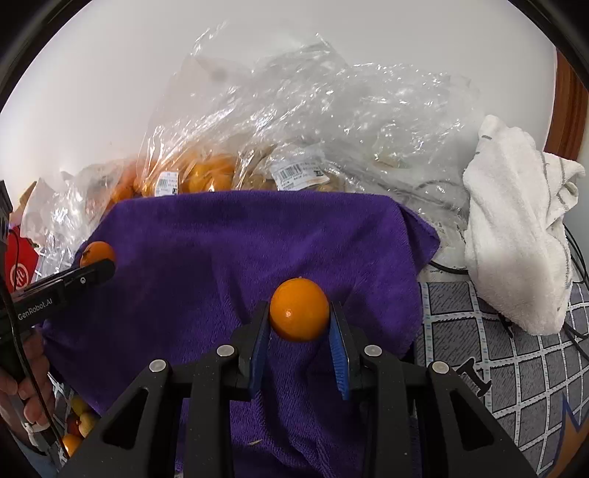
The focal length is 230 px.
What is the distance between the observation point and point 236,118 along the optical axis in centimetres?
24.8

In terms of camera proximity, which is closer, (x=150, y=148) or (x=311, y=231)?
(x=311, y=231)

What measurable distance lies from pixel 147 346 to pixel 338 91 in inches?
11.76

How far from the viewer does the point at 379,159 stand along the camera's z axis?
0.226 metres

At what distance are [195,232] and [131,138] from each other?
1.020 ft

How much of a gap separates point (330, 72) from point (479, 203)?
21.3cm

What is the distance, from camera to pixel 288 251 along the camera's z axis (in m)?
0.179

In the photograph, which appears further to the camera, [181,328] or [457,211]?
[457,211]

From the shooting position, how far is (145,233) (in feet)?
0.706

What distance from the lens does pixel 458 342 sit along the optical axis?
116mm

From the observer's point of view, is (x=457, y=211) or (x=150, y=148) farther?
(x=150, y=148)

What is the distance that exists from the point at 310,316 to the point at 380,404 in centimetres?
5.5

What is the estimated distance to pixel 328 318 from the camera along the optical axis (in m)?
0.105

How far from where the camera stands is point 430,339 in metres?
0.125

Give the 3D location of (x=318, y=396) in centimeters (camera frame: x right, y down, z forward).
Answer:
(1.1, 8.2, 10.9)

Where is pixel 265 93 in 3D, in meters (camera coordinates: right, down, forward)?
(-0.041, -0.193, 0.229)

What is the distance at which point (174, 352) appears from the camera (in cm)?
13.4
